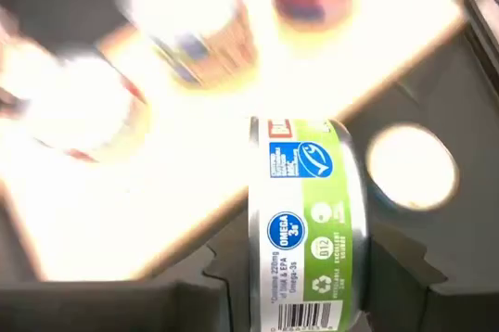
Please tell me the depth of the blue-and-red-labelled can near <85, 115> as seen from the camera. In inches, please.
8.6
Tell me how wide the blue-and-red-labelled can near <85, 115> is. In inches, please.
3.5
